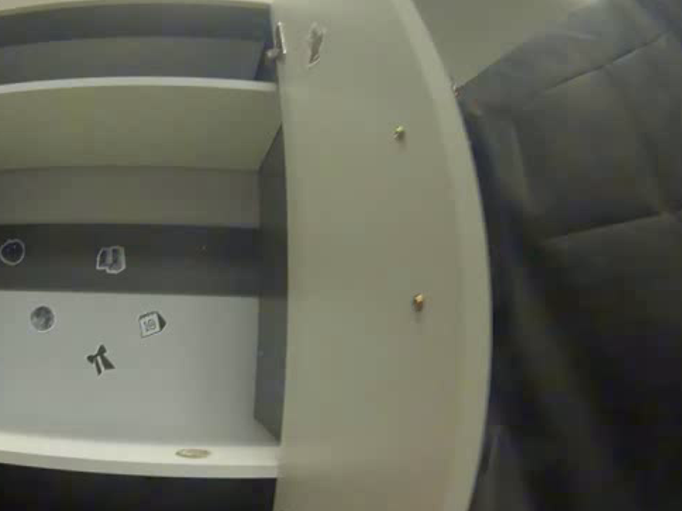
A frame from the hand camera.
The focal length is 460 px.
Input: In terms of depth, which comes first from the camera: point column 20, row 431 or point column 213, row 47?
Output: Point column 20, row 431.
Input: What's the distance between point column 33, row 247 and point column 19, row 95?
Output: 30.4 centimetres.
Input: For this image, determine the depth of point column 37, row 287.
Output: 57.6 centimetres.
Input: Is point column 19, row 95 less than 19 centimetres from the camera? (yes/no)
Output: No.
Input: Depth of point column 448, row 385 from the viewer?
Output: 18.4 centimetres.
